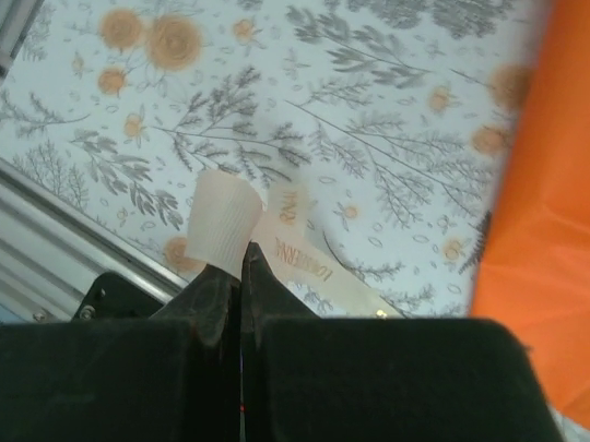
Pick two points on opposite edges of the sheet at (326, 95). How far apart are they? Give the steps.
Real size ≈ 36.6 cm
Endpoints: (25, 43), (515, 128)
Size in the image = √((515 - 25)² + (128 - 43)²) = 497 px
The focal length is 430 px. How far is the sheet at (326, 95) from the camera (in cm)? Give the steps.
Depth = focal length · real size / size in the image = 430 · 36.6 / 497 = 31.7 cm
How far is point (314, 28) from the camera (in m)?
0.302
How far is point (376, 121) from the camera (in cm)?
30.5
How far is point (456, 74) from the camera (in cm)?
29.5
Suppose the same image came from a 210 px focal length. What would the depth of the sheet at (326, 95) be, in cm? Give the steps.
Depth = focal length · real size / size in the image = 210 · 36.6 / 497 = 15.5 cm
